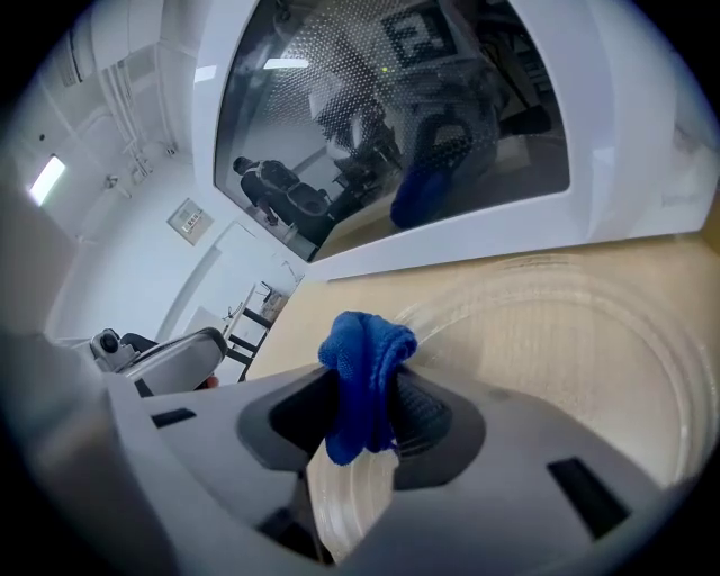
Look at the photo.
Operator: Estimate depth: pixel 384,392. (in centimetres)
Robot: 8.8 cm
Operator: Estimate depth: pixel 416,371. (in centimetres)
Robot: 8.3 cm
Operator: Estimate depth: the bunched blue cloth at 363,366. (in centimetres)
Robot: 9.0 cm
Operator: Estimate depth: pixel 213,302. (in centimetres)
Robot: 191.9 cm
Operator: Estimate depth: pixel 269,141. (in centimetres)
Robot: 9.2 cm
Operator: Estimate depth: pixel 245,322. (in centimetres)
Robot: 217.0 cm
